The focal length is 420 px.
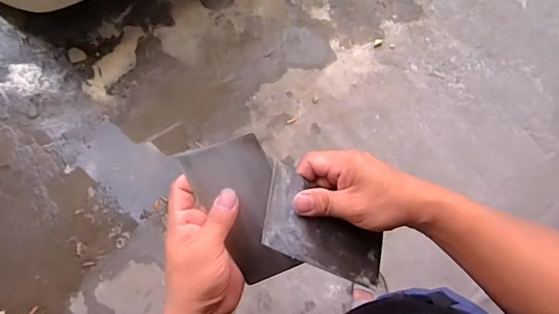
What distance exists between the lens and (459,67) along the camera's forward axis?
1.791 m

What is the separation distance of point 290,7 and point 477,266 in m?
1.764

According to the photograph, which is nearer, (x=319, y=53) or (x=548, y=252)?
(x=548, y=252)

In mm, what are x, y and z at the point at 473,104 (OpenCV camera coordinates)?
(774, -208, 1688)

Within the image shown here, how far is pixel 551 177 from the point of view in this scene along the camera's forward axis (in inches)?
59.30

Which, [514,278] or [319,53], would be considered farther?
[319,53]

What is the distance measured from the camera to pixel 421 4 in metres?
1.975

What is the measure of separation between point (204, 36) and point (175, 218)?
163.4cm

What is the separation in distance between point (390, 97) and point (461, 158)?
0.384m

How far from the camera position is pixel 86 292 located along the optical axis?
1.548 m

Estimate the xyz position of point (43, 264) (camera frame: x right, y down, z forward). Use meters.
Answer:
(-0.890, 0.405, 1.598)

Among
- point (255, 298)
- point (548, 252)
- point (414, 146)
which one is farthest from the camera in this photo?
point (414, 146)

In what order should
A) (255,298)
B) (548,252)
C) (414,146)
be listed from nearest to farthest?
(548,252) < (255,298) < (414,146)

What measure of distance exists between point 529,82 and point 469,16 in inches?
17.02

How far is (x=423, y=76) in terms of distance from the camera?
1791 millimetres

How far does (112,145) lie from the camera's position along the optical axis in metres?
1.719

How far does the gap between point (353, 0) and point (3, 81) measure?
1.602m

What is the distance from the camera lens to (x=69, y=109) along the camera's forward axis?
1.772 metres

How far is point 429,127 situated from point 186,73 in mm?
1023

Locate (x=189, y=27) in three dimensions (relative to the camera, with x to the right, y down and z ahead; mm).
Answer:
(-403, -582, 1899)

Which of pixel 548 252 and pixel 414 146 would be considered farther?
pixel 414 146

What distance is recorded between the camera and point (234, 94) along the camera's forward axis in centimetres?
181.2

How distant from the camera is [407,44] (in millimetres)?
1887
